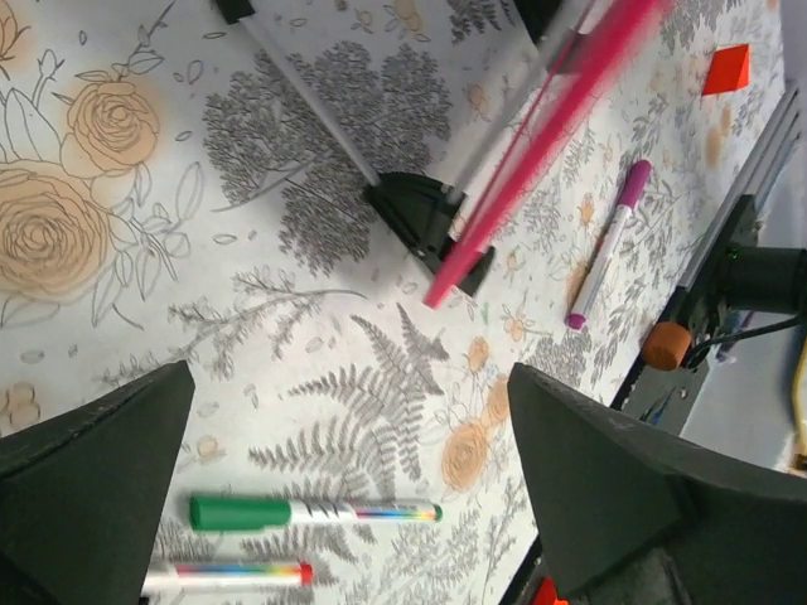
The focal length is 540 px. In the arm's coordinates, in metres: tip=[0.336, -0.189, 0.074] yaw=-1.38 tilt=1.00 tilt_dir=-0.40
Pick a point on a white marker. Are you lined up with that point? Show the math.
White marker: pixel (642, 169)
Going straight down, the gripper lands at: (227, 344)
Gap right in the image ≈ 0.324 m
Gap up in the image ≈ 0.095 m
Image right, in the arm's axes = (cos(yaw), sin(yaw)) = (cos(-1.38), sin(-1.38)) = (0.190, -0.982)
Image up, in the arm's axes = (-sin(yaw), cos(yaw)) = (0.982, 0.190)
Move = gap right * image right + gap up * image up = 0.324 * (0.190, -0.982) + 0.095 * (0.982, 0.190) = (0.155, -0.300) m
New position = tip + move = (0.336, -0.189) + (0.155, -0.300) = (0.491, -0.489) m
Distance to move = sqrt(0.155^2 + (-0.300)^2) = 0.338 m
Lined up (within 0.02 m)? 0.338 >= 0.02, so no
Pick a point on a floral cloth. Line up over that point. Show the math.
Floral cloth: pixel (96, 219)
Going straight down, the gripper lands at: (227, 344)
Gap right in the image ≈ -0.044 m
Gap up in the image ≈ 0.044 m
Image right, in the arm's axes = (cos(yaw), sin(yaw)) = (cos(-1.38), sin(-1.38)) = (0.190, -0.982)
Image up, in the arm's axes = (-sin(yaw), cos(yaw)) = (0.982, 0.190)
Move = gap right * image right + gap up * image up = -0.044 * (0.190, -0.982) + 0.044 * (0.982, 0.190) = (0.035, 0.052) m
New position = tip + move = (0.336, -0.189) + (0.035, 0.052) = (0.371, -0.137) m
Distance to move = sqrt(0.035^2 + 0.052^2) = 0.063 m
Lined up to begin with (within 0.02 m)? 0.063 >= 0.02, so no
